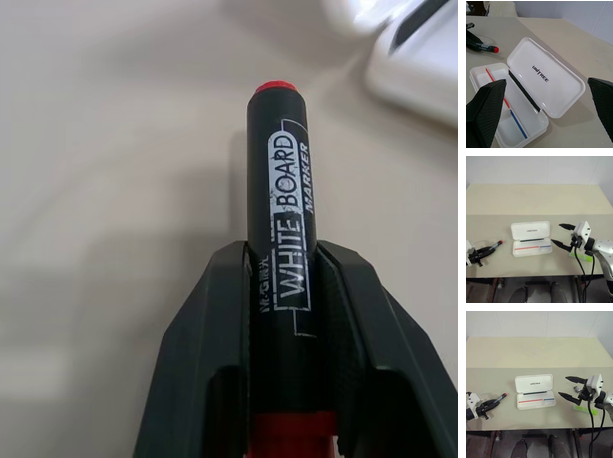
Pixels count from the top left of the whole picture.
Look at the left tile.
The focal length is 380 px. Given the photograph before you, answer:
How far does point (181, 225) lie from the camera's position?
12.6 centimetres

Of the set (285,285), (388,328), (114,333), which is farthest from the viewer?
(114,333)

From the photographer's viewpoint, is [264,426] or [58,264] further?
[58,264]

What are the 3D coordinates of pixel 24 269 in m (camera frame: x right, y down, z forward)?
(-0.064, 0.013, 0.122)

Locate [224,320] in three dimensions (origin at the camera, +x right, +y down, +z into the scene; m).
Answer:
(-0.001, 0.016, 0.065)

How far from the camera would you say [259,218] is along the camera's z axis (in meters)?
0.093

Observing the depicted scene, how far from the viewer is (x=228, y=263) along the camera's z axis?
8.3 centimetres

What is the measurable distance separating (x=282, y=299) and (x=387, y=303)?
22mm

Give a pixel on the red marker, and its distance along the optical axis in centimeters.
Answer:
(280, 201), 9.3 centimeters

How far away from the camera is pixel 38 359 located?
107 mm

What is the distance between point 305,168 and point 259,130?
0.060 feet

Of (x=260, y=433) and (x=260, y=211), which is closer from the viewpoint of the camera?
(x=260, y=433)

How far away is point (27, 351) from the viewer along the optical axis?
0.357 feet

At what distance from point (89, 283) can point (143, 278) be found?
0.64 inches

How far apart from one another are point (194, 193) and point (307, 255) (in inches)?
2.33

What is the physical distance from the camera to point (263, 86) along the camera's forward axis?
11.7 cm

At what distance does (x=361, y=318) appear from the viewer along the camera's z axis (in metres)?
0.062

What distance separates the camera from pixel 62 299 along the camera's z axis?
0.116 meters
